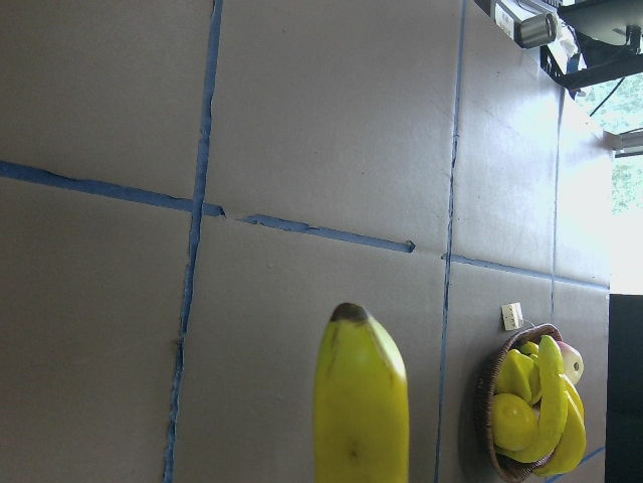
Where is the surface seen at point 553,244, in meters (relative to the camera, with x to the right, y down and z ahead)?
(0.461, 0.000, 0.932)

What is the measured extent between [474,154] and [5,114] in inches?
23.81

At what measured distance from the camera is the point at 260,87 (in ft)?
1.412

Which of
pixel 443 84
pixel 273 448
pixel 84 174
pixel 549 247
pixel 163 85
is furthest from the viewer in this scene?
pixel 549 247

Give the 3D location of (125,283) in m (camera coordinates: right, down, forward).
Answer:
(-0.144, 0.029, 0.342)

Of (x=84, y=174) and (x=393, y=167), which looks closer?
(x=84, y=174)

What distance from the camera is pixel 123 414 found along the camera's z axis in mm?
340

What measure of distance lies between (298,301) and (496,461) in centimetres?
41.3

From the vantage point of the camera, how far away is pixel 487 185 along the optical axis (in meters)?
0.739

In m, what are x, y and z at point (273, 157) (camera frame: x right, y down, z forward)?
(-0.045, -0.082, 0.441)

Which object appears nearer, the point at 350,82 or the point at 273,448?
the point at 273,448

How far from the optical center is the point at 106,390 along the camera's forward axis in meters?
0.332

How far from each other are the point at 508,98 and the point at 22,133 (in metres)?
0.739

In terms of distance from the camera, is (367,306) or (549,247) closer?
(367,306)

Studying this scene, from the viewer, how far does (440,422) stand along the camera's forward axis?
2.081 ft

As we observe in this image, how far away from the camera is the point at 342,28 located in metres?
0.508

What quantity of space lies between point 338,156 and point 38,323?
1.043ft

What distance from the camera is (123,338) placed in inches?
13.40

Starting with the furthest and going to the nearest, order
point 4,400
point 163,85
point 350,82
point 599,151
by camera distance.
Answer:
point 599,151 > point 350,82 > point 163,85 > point 4,400

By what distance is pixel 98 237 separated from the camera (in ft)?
1.081

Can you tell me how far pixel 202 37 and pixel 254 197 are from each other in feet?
0.459

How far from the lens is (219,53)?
40.1cm

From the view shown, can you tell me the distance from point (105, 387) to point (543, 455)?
0.598m
